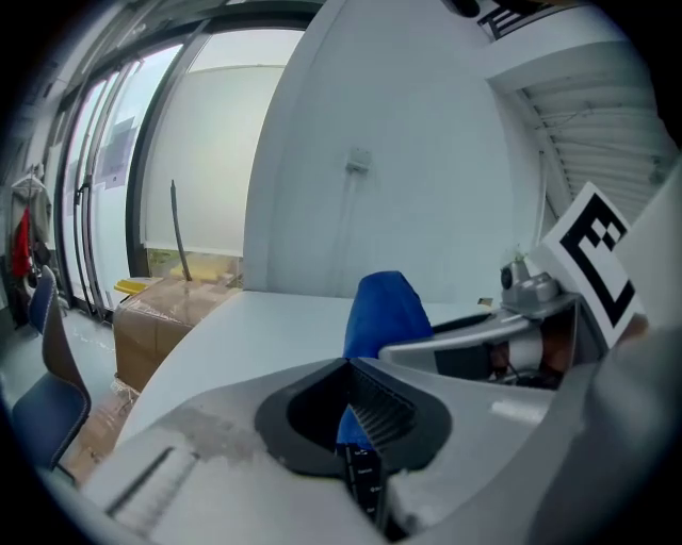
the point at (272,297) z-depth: 44.6 cm
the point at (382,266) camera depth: 69.1 cm
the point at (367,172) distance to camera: 55.9 cm
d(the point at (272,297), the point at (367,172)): 56.3 cm
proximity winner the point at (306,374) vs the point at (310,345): the point at (306,374)
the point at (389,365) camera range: 9.1 cm
